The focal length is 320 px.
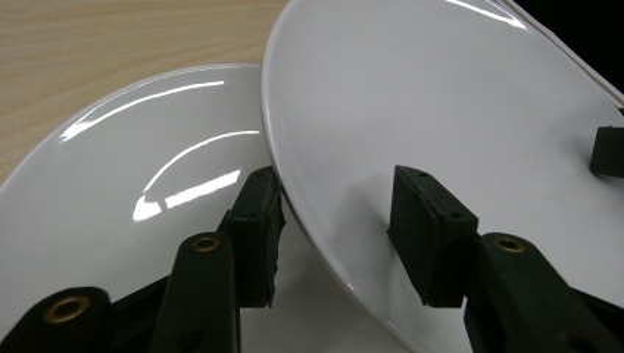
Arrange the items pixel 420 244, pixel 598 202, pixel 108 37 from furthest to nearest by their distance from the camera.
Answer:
pixel 108 37, pixel 598 202, pixel 420 244

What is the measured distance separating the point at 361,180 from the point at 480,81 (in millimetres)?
111

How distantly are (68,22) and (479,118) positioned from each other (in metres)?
0.232

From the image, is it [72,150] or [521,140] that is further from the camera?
[521,140]

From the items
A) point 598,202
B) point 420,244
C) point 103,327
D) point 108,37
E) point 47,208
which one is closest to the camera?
point 103,327

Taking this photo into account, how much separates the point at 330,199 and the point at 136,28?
178mm

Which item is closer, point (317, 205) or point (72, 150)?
point (317, 205)

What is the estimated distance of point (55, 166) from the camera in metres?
0.119

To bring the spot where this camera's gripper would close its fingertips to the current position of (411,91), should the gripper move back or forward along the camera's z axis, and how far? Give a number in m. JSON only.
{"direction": "forward", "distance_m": 0.034}

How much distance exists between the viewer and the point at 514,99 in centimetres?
17.4

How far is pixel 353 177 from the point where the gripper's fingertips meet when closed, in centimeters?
1.2

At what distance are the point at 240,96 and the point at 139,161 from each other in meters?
0.060

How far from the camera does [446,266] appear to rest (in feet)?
0.237

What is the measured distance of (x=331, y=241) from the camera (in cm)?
9.0

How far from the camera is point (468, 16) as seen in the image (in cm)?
18.1

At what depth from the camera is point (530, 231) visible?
0.131m

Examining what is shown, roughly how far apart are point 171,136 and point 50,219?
5.8cm

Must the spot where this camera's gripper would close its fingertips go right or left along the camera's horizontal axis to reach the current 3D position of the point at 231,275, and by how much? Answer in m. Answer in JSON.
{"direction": "left", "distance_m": 0.025}

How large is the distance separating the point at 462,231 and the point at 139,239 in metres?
0.121

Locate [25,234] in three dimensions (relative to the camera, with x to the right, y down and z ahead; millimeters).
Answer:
(-97, 20, 108)

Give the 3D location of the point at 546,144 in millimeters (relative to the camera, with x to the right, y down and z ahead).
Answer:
(124, -17, 167)

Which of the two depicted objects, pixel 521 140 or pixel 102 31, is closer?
pixel 521 140

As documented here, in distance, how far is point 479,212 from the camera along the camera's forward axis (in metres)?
0.127

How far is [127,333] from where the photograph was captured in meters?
0.062

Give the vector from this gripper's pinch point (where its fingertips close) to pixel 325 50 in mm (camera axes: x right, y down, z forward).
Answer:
(-4, -57, 12)

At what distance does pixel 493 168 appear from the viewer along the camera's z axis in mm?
147

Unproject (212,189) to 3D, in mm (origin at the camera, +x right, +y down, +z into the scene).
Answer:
(-47, 6, 151)
